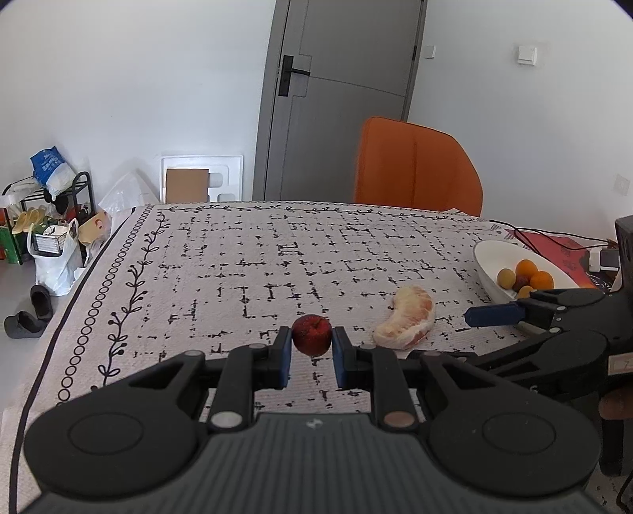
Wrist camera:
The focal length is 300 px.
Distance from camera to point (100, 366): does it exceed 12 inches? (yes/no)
No.
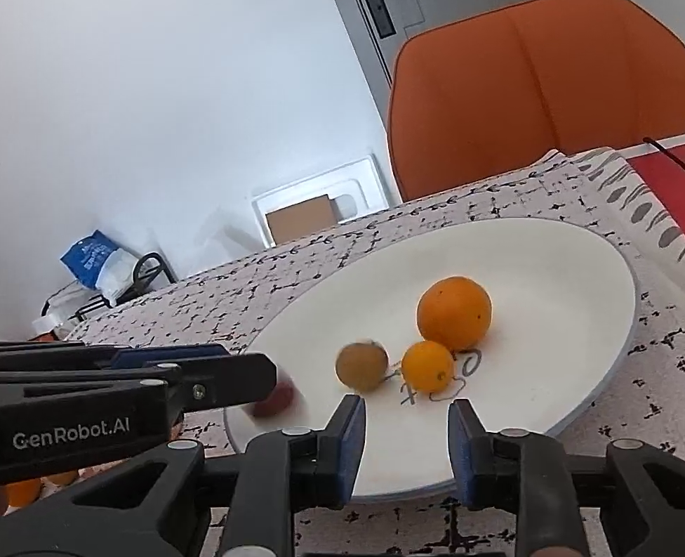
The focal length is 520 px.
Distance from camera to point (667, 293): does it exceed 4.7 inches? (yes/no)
Yes.
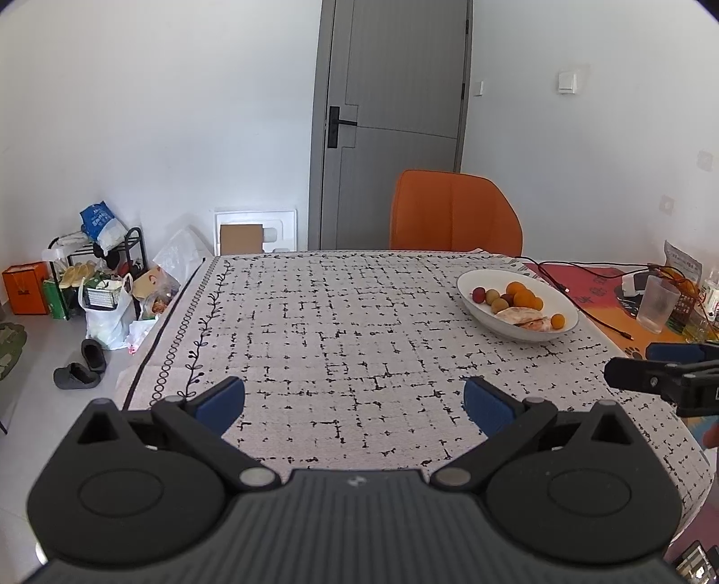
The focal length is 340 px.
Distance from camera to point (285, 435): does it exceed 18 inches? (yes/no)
No.
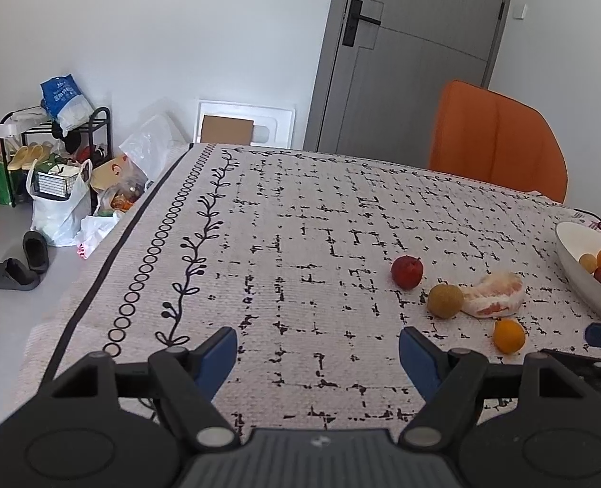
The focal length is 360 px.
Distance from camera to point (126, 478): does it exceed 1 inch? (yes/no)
Yes.
